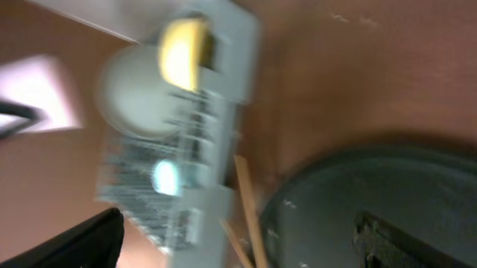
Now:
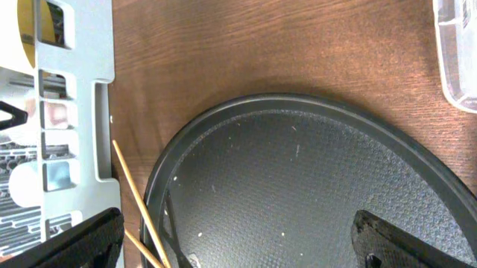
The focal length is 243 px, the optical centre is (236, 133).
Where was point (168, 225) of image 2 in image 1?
[272, 246]
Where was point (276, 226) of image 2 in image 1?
out of view
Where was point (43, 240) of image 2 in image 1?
[172, 225]
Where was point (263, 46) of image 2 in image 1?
[418, 91]
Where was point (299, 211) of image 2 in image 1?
out of view
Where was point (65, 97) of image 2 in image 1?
[208, 110]
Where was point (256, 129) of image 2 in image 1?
[394, 178]
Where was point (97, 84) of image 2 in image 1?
[231, 102]
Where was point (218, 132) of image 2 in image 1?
[346, 171]
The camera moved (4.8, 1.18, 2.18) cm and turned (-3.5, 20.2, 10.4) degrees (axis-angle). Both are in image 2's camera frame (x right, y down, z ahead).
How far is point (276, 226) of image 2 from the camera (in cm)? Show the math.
Same point in image 1: out of view, so can't triangulate
Depth ≈ 24.8 cm
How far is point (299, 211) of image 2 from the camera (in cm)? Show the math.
Same point in image 1: out of view, so can't triangulate
Depth ≈ 23.7 cm
